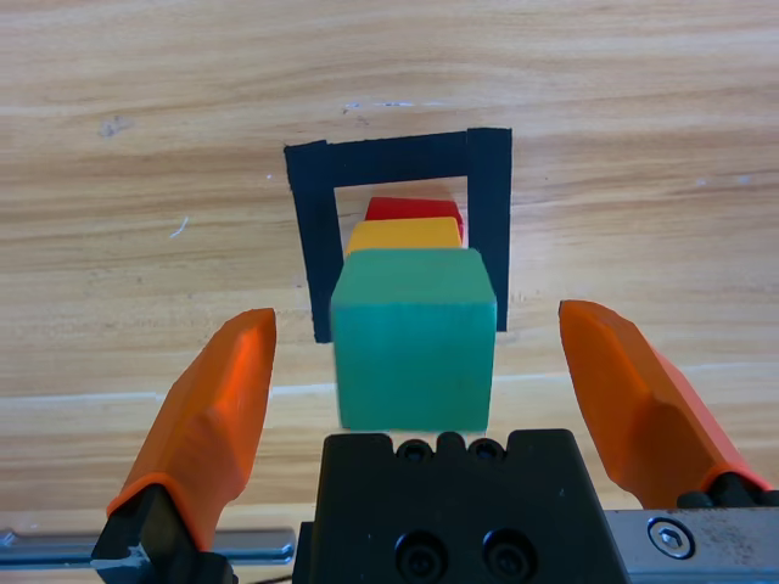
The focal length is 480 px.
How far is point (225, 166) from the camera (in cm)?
22.3
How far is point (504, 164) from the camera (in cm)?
21.8
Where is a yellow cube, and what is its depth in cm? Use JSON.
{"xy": [436, 231], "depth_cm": 17.1}
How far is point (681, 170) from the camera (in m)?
0.22
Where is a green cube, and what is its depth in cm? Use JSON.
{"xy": [412, 310], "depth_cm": 11.2}
